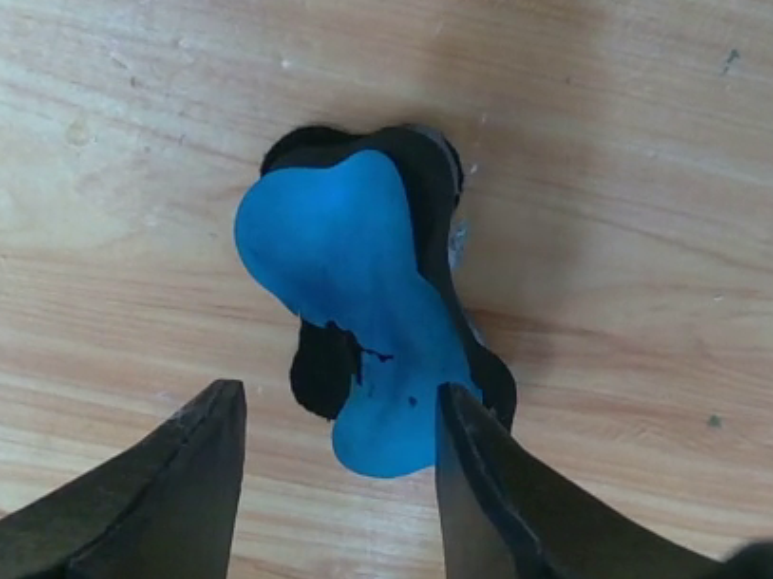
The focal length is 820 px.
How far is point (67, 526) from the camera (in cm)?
8.1
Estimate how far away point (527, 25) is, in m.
0.141
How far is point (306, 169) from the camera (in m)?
0.135
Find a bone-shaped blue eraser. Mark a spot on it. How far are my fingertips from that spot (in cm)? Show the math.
Where the fingertips would meet: at (339, 401), depth: about 14.9 cm
Bone-shaped blue eraser: at (354, 270), depth: about 13.9 cm
Forward = object depth - fingertip depth = 13.9 - 14.9 = -1.0 cm
Right of the fingertips: about 0.3 cm
Down from the fingertips: about -2.3 cm
Distance = sqrt(forward^2 + right^2 + down^2) = sqrt((-1.0)^2 + 0.3^2 + (-2.3)^2) = 2.5 cm
